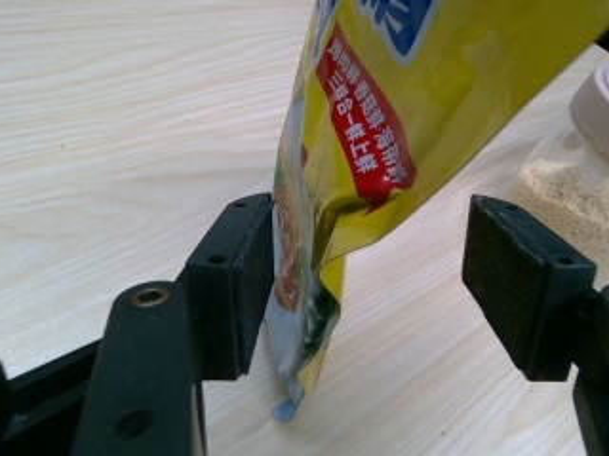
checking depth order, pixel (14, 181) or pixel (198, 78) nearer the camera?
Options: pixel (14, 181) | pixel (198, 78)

pixel (14, 181)

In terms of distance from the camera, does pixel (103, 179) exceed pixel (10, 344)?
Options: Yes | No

Yes

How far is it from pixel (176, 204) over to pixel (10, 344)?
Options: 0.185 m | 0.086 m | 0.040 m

0.086 m

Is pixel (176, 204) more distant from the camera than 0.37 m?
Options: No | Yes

No

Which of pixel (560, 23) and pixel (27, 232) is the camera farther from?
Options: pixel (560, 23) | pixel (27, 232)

pixel (27, 232)

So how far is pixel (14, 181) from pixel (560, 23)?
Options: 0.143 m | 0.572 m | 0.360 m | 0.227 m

0.227 m

